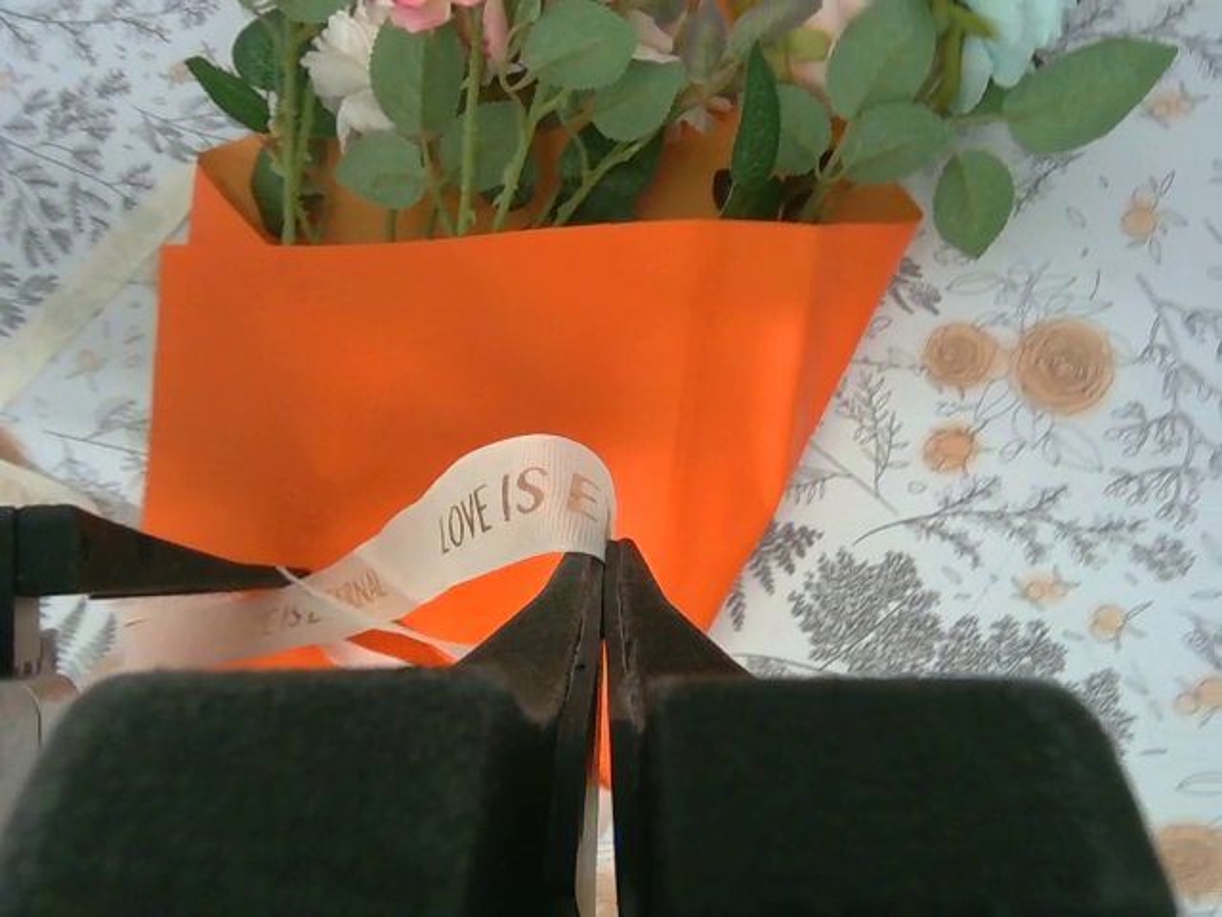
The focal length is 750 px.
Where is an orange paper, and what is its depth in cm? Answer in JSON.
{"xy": [680, 342], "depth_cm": 26.2}
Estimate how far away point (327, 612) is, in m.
0.279
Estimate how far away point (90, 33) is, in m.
0.369
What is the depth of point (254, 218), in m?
0.332
